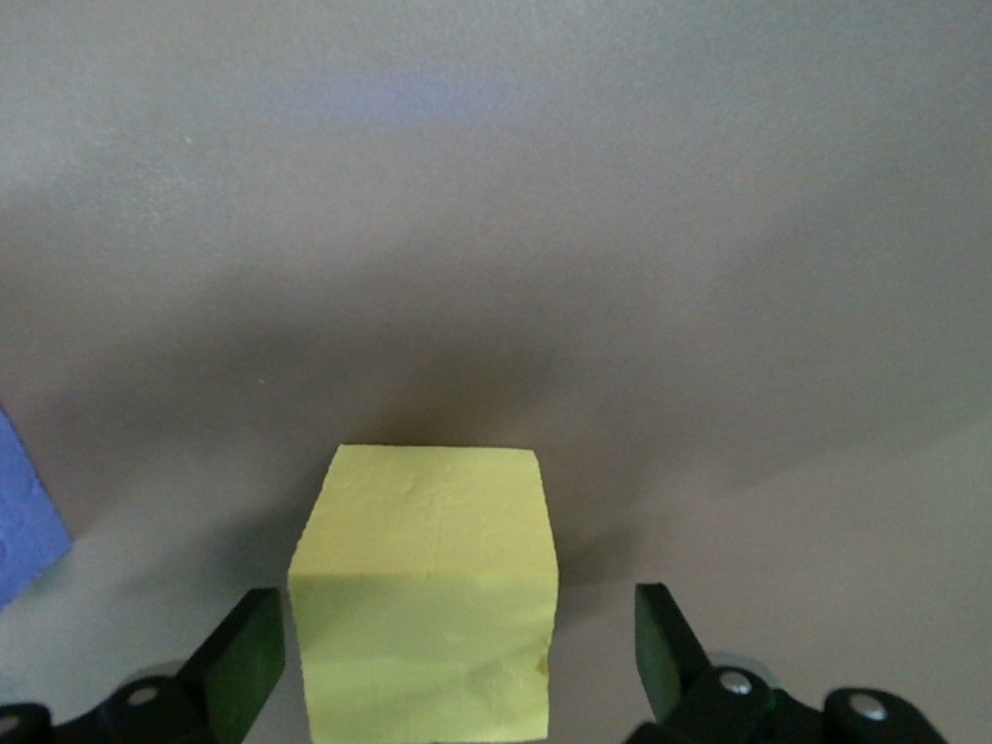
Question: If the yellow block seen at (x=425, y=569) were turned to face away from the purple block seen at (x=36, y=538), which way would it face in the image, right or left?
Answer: right

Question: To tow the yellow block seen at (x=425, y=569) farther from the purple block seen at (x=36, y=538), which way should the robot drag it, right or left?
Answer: right

